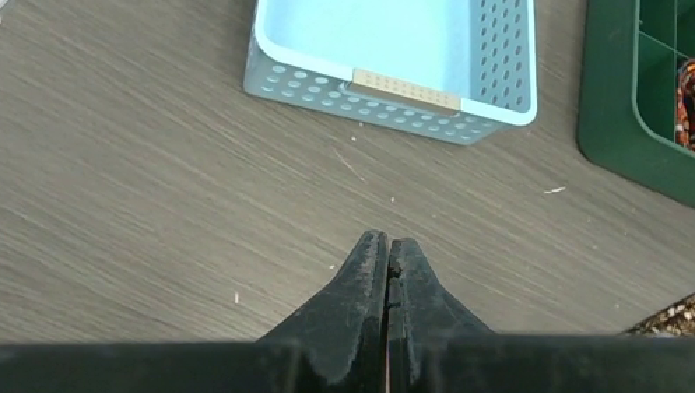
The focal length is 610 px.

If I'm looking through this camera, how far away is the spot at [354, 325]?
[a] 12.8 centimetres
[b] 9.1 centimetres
[b] 9.1 centimetres

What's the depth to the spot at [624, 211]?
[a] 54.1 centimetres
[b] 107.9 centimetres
[a] 54.1 centimetres

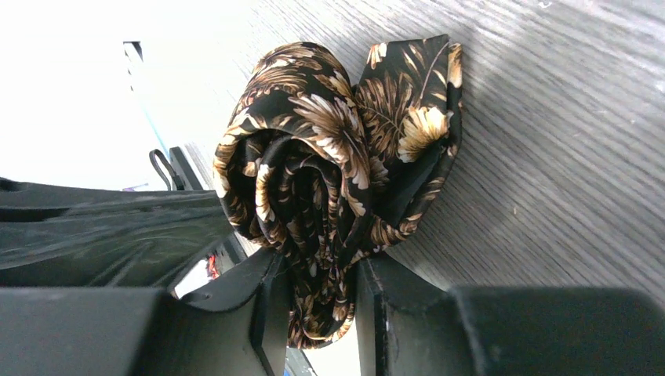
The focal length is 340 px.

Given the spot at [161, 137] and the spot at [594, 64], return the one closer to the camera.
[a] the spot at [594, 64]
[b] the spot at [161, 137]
[a] the spot at [594, 64]

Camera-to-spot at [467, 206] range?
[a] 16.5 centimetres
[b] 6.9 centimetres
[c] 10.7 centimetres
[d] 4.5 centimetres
[c] 10.7 centimetres

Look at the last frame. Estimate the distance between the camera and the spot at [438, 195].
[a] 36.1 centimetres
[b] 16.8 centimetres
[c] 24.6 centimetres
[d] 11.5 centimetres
[d] 11.5 centimetres

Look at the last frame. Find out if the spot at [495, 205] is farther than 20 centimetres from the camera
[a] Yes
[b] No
[b] No

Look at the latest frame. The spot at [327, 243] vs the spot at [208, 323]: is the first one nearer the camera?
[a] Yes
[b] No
[b] No

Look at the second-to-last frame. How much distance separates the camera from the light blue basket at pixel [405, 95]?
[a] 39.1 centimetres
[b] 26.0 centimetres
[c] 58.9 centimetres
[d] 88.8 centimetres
[a] 39.1 centimetres

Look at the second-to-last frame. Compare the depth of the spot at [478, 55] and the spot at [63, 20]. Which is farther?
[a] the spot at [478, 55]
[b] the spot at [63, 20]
[a] the spot at [478, 55]

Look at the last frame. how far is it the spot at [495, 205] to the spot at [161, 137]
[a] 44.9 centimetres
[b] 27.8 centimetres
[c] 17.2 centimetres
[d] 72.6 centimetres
[a] 44.9 centimetres

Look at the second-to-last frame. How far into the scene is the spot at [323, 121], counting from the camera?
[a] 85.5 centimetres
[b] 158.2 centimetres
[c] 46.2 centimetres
[c] 46.2 centimetres

